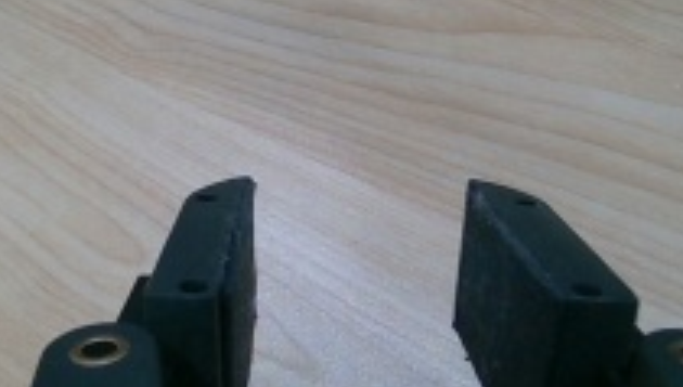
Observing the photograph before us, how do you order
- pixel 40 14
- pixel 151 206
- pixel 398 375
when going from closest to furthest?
pixel 398 375 → pixel 151 206 → pixel 40 14

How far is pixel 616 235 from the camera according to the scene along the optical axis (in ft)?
0.539

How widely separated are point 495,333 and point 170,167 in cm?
11.2

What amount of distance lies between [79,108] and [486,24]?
12.2cm

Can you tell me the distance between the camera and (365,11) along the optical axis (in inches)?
8.75

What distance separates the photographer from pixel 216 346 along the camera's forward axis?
74 millimetres

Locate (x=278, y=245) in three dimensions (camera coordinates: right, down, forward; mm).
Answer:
(-15, 12, 164)

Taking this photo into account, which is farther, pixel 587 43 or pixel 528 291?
pixel 587 43

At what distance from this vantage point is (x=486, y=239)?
0.095 metres

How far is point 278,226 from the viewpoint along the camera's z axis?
0.167m

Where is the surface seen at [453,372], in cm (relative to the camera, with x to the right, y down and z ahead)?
(2.2, 3.6, 14.2)

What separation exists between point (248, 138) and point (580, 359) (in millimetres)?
127

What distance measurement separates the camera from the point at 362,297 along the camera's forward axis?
0.154 m

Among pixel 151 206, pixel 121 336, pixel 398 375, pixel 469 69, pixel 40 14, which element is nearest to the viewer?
pixel 121 336

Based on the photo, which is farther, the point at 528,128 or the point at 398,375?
the point at 528,128

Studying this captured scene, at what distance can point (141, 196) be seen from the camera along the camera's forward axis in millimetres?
174

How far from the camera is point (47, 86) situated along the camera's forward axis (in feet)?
0.665

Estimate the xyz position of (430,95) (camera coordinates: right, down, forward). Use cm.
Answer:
(2.4, -2.7, 19.6)

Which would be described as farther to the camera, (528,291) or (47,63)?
(47,63)

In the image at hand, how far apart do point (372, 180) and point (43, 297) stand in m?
0.082

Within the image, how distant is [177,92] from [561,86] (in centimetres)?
10.6

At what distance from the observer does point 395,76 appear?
0.202m
